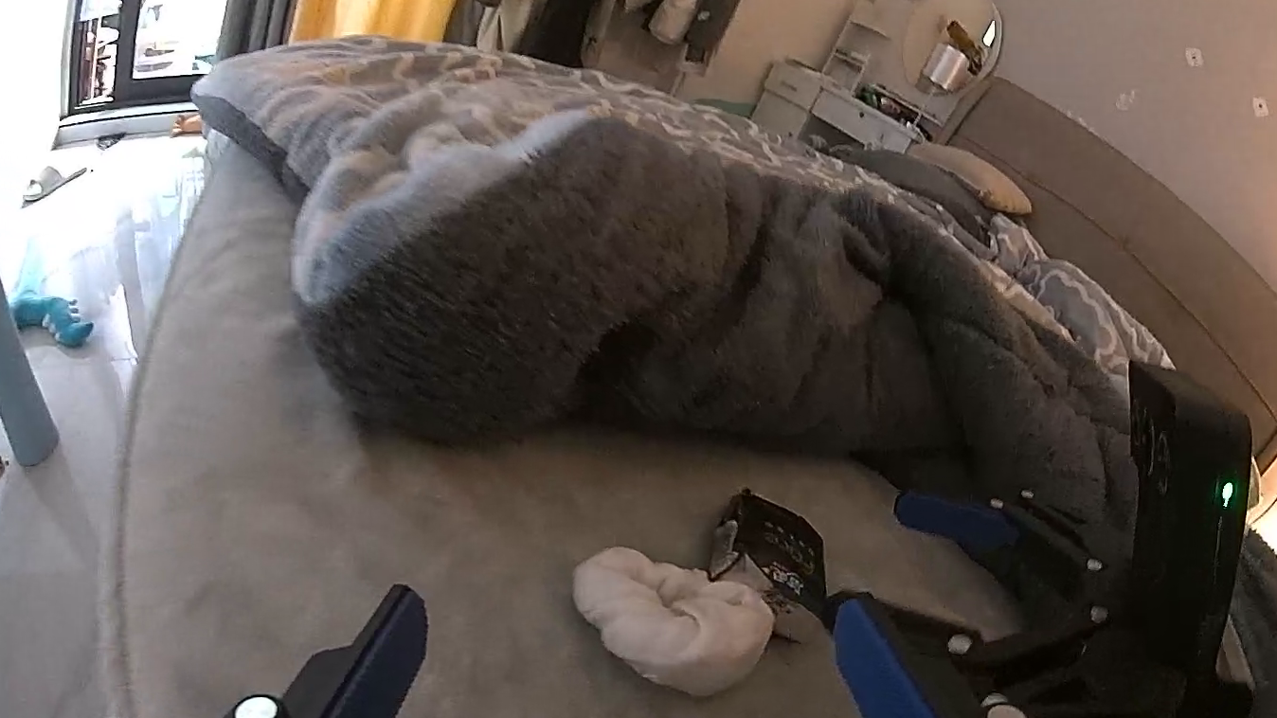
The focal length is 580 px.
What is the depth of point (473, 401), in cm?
21.6
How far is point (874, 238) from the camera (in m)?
0.34
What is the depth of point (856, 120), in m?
1.76
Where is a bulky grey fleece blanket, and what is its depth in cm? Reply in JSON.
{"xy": [633, 266], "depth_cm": 21.1}
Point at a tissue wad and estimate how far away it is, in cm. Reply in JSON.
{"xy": [680, 621], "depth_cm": 18.8}
